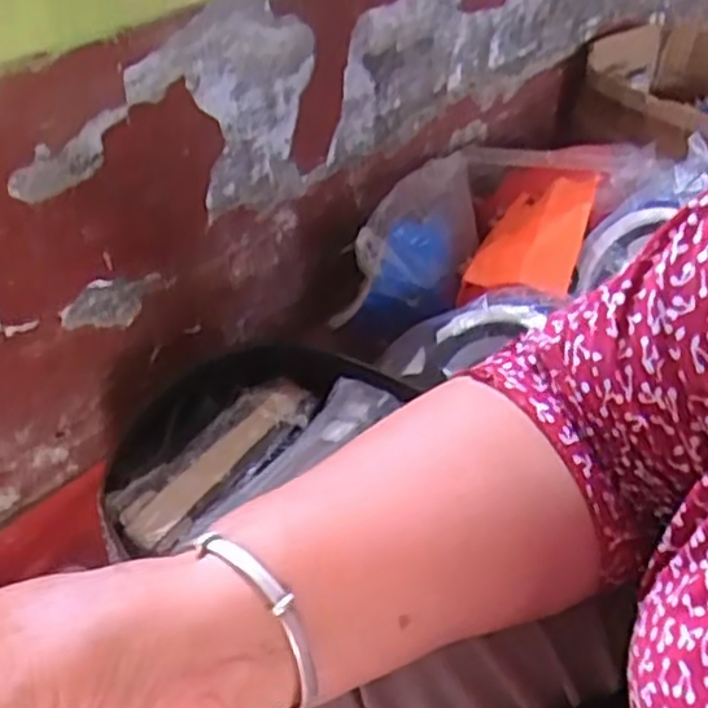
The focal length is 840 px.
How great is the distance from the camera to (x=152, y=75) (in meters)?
0.83

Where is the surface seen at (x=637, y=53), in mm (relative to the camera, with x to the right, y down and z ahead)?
(459, -487, 1389)

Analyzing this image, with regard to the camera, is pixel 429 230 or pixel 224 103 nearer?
pixel 224 103

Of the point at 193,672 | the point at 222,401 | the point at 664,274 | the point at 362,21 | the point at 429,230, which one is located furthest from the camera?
the point at 429,230

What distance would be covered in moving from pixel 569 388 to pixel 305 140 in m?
0.74

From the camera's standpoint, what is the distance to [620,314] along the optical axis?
0.32 meters

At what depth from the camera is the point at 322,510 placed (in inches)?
10.95

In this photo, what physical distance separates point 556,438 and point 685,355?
6.4 cm

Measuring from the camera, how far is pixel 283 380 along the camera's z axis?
93.7cm

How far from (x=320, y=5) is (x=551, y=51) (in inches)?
20.53

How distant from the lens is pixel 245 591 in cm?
24.9

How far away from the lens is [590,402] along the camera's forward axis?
33.4 cm

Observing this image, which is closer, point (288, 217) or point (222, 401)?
point (222, 401)

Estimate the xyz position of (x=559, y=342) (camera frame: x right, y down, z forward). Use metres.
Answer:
(0.086, -0.005, 0.354)

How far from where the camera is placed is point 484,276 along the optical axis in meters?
1.02

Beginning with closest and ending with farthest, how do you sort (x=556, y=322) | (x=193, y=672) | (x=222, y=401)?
1. (x=193, y=672)
2. (x=556, y=322)
3. (x=222, y=401)

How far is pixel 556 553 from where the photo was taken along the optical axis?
0.32 m

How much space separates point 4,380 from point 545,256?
63.7cm

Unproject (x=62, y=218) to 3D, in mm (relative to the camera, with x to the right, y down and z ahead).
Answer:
(-291, -135, 832)

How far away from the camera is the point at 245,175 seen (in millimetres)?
971

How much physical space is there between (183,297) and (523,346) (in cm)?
69.4

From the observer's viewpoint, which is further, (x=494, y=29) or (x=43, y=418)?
(x=494, y=29)

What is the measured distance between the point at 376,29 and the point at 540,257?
33.6 centimetres
